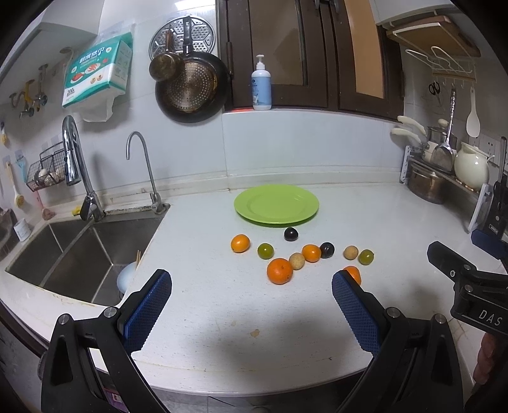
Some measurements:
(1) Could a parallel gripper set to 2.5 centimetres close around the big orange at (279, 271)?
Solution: No.
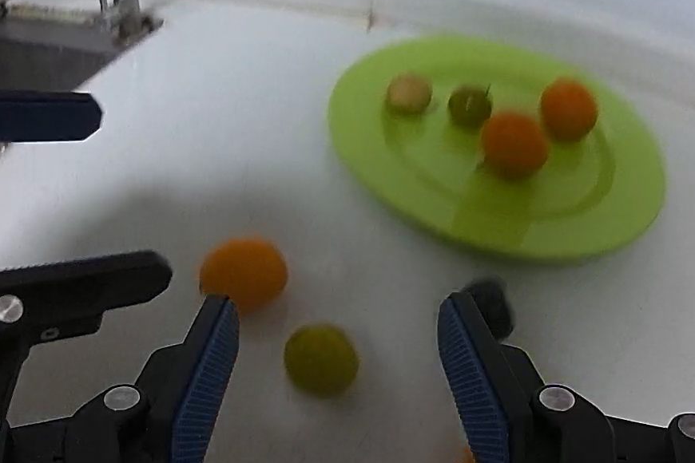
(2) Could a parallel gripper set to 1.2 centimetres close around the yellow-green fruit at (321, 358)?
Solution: No.
